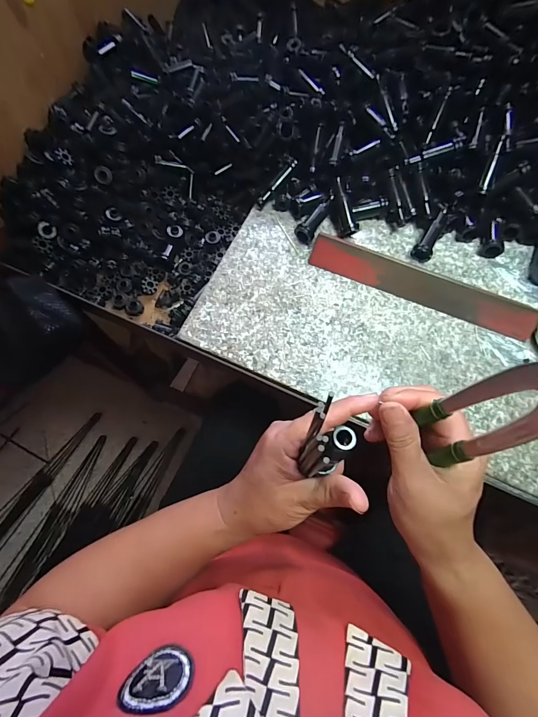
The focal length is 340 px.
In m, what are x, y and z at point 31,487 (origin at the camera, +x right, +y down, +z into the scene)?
(-0.750, 0.409, 1.066)

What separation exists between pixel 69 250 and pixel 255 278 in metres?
0.223

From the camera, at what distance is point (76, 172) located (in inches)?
15.53

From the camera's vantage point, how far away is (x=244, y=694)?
0.563 feet

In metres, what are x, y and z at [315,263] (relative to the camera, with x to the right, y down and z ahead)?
(0.056, -0.114, 0.404)

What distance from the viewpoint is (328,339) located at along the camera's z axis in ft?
1.229

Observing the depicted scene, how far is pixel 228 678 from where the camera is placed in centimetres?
17.8

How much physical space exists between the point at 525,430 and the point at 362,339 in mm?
224

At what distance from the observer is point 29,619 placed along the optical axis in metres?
0.217

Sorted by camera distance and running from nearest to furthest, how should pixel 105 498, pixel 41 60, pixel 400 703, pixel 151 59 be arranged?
1. pixel 400 703
2. pixel 41 60
3. pixel 151 59
4. pixel 105 498

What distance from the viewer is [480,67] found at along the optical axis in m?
0.414

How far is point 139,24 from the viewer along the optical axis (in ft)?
1.488

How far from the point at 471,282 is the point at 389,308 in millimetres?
114

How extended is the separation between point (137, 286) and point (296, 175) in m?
0.247

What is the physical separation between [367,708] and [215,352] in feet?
0.954

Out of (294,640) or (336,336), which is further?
(336,336)

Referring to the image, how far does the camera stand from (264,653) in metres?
0.196

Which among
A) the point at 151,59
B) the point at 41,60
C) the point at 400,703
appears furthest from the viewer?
the point at 151,59

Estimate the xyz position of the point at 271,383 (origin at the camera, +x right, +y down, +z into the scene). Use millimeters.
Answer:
(2, 26, 356)

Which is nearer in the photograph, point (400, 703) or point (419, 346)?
point (400, 703)

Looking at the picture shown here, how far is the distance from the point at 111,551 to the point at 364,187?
0.462 m

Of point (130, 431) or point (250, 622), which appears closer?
point (250, 622)

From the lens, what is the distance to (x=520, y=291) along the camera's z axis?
1.336 ft
